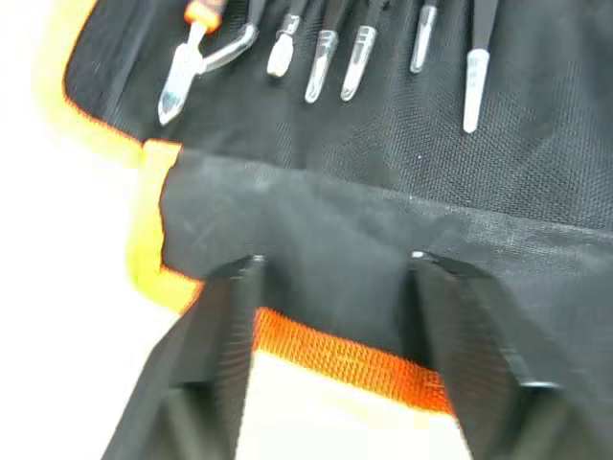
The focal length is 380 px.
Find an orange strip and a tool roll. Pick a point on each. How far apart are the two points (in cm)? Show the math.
Orange strip: pixel (360, 366), depth: about 10.2 cm
Tool roll: pixel (335, 189), depth: about 10.7 cm
Gap in the image plane: about 4.9 cm
Depth gap = 10.7 - 10.2 = 0.5 cm
Total distance = sqrt(gap in the image plane^2 + depth gap^2) = sqrt(4.9^2 + 0.5^2) = 4.9 cm
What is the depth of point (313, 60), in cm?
11.9
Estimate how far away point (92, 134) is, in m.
0.11
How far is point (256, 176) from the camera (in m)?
0.11
